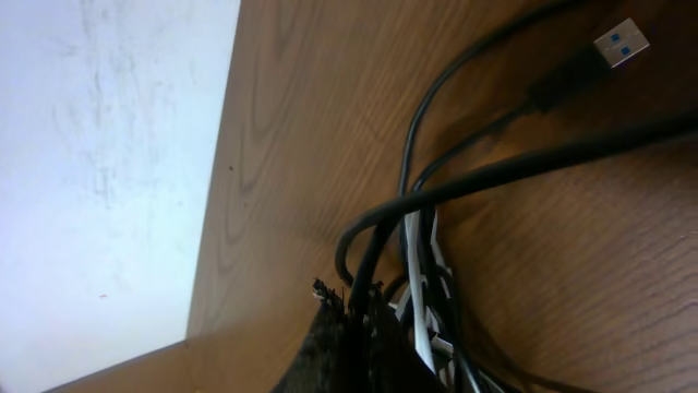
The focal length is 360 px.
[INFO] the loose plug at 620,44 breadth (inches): 0.6
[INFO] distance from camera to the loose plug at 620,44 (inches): 5.2
